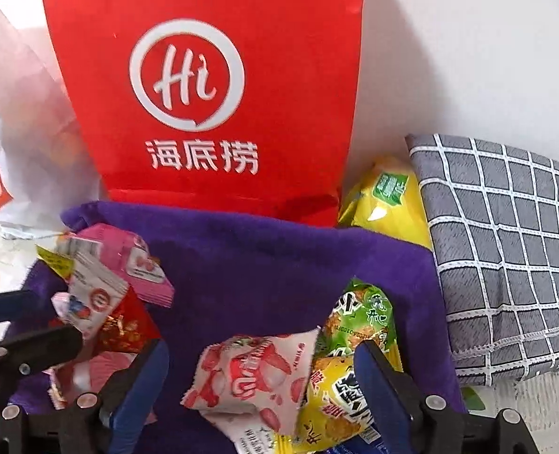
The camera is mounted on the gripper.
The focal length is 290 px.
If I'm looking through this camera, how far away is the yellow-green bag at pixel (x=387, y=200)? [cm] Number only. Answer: 24.3
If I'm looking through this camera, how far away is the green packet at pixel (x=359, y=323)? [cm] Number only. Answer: 16.3
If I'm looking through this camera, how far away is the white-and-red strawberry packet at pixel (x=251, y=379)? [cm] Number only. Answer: 14.1
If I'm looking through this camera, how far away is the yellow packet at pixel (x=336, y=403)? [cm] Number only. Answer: 11.8
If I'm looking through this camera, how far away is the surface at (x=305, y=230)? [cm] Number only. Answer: 23.3
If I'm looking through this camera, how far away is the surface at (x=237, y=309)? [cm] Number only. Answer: 21.3
